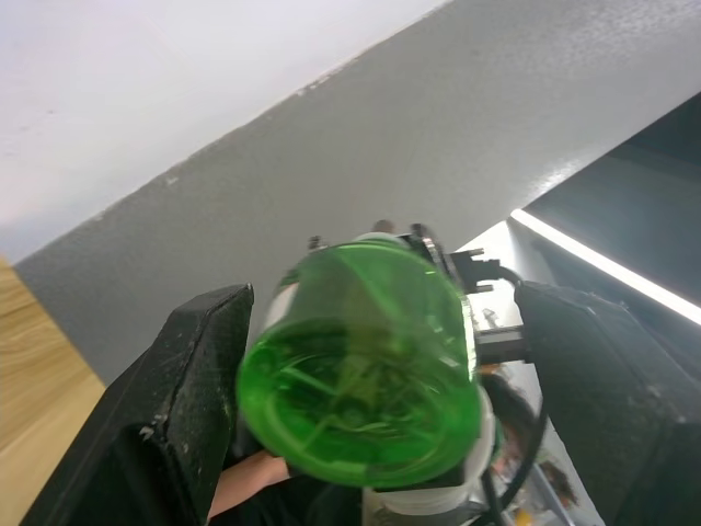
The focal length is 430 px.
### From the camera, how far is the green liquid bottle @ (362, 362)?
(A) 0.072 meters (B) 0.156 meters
(A) 0.072 meters

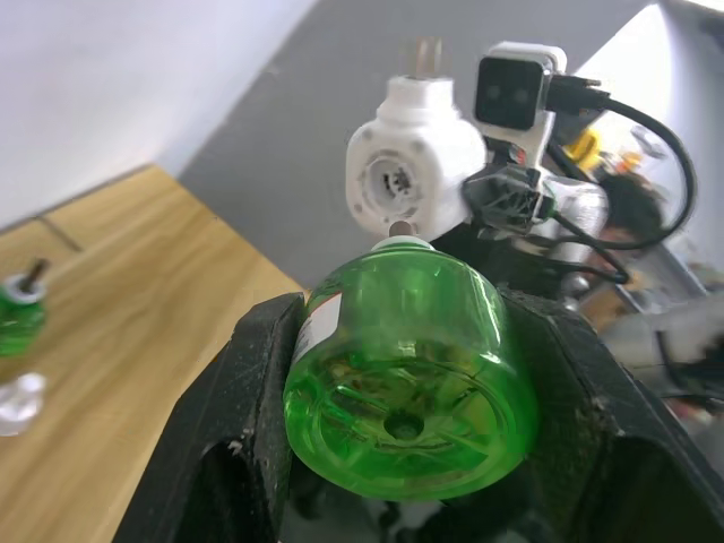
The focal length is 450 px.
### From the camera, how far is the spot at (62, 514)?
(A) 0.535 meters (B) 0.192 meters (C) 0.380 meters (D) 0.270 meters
(D) 0.270 meters

